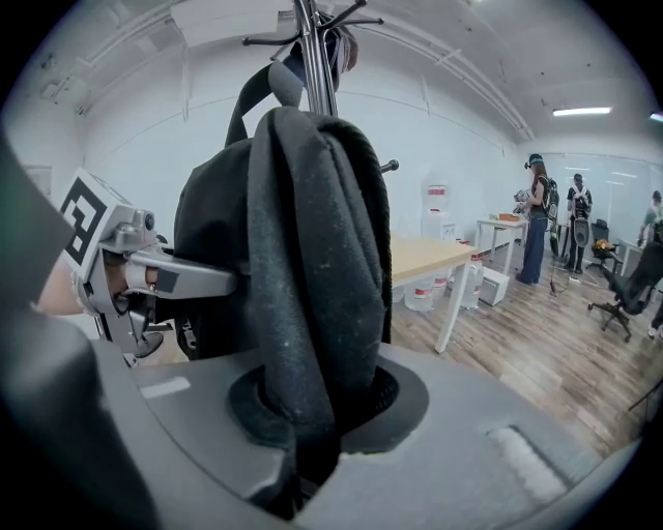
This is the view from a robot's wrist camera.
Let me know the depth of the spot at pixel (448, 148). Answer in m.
Roughly 1.44 meters
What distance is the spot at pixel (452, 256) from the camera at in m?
Roughly 0.57 meters
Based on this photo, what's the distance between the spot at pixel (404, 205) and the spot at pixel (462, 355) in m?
Roughly 1.45 meters
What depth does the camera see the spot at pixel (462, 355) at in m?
Roughly 0.79 meters
